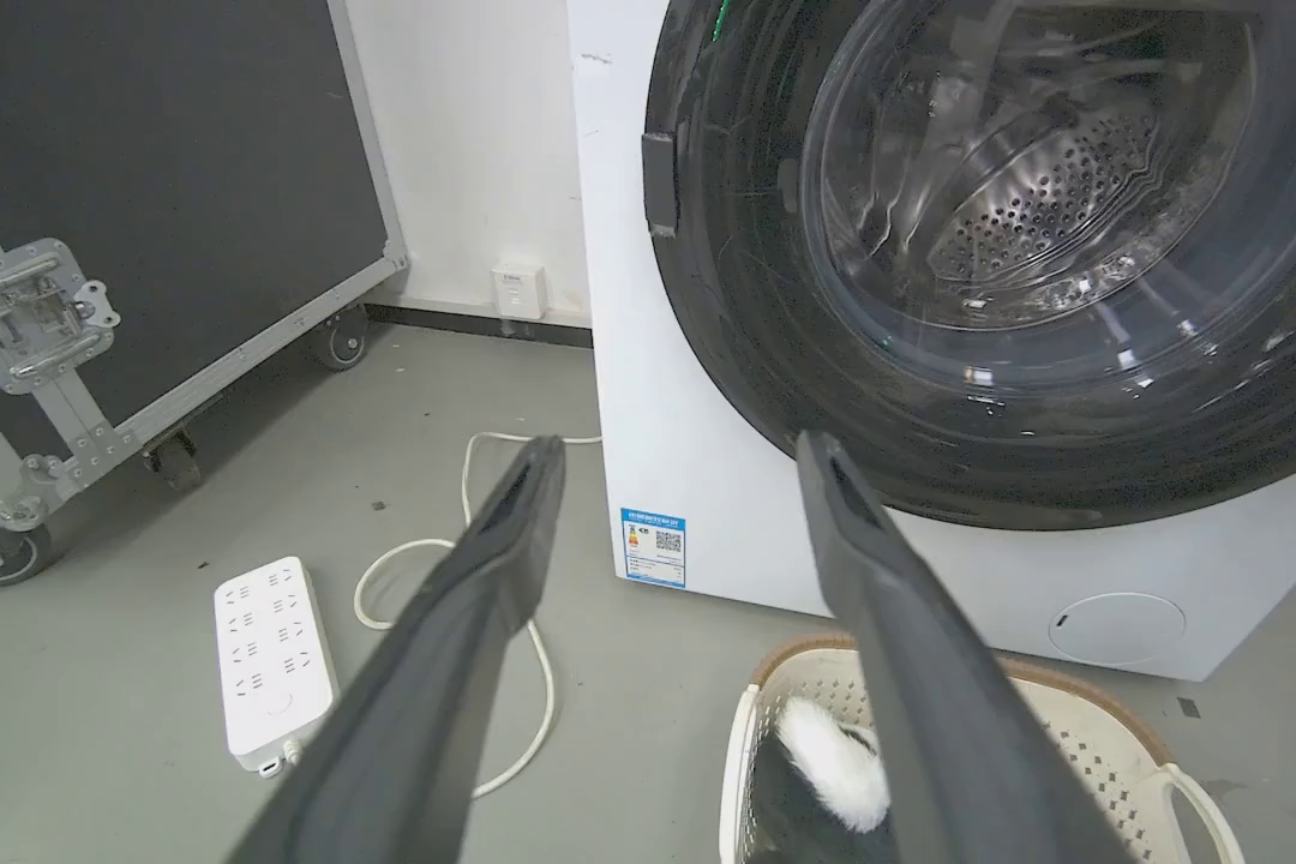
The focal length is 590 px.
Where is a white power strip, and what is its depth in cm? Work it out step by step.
Position in the image: (276, 667)
Edges: (221, 672), (329, 661)
Size in pixels = √((329 − 221)² + (672 − 661)²) = 109 px
True size ≈ 10.9 cm
Distance from the camera = focal length × true size / size in pixels = 590 × 10.9 / 109 = 59.0 cm
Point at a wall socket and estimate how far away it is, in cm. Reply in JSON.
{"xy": [516, 277], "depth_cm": 110.8}
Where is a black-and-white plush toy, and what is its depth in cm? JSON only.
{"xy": [821, 799], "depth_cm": 39.5}
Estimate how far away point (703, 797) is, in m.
0.505
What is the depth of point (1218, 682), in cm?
59.1
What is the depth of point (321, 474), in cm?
86.6
